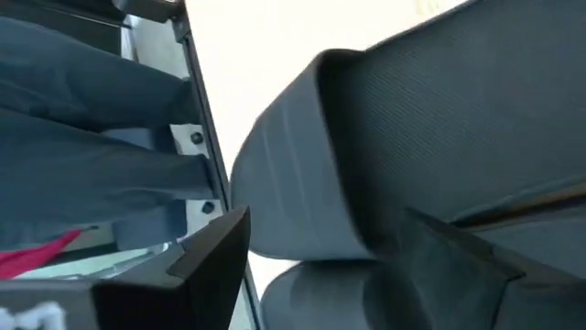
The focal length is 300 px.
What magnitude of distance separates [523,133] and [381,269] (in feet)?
0.29

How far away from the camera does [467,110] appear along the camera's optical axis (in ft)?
0.45

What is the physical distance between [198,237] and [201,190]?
2.502 feet

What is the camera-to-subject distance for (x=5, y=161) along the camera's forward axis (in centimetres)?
48.1

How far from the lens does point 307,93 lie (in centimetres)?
14.6

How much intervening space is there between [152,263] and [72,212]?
654 millimetres

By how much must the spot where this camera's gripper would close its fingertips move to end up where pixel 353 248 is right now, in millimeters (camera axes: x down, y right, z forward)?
(23, 20, 40)

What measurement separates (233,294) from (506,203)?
129 millimetres

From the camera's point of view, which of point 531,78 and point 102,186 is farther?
point 102,186

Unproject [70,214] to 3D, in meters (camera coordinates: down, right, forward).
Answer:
(0.094, -0.437, 0.575)

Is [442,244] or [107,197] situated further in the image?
[107,197]

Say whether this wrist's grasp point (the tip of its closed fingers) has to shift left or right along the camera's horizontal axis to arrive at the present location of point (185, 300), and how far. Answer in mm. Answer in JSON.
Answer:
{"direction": "left", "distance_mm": 32}

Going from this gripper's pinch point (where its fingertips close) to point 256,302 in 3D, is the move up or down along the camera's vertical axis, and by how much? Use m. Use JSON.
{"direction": "down", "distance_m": 0.100}

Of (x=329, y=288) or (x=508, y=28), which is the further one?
(x=329, y=288)

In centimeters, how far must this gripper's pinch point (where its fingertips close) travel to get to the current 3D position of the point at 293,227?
7.1

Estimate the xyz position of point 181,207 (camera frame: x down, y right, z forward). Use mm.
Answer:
(134, -369, 971)

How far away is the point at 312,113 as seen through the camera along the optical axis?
144 mm

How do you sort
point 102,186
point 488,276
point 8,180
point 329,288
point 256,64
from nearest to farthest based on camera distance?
1. point 488,276
2. point 329,288
3. point 256,64
4. point 8,180
5. point 102,186

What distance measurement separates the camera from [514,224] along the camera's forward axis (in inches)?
5.08

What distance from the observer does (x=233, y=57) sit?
0.25m

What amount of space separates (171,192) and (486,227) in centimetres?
71.9

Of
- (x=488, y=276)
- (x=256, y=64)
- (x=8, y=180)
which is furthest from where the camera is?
(x=8, y=180)

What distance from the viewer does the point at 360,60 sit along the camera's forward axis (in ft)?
0.51

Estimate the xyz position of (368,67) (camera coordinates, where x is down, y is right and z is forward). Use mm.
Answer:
(-52, 39, 155)

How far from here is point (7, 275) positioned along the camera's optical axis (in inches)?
35.65

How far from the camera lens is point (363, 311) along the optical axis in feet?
0.44

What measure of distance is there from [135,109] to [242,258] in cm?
72.7
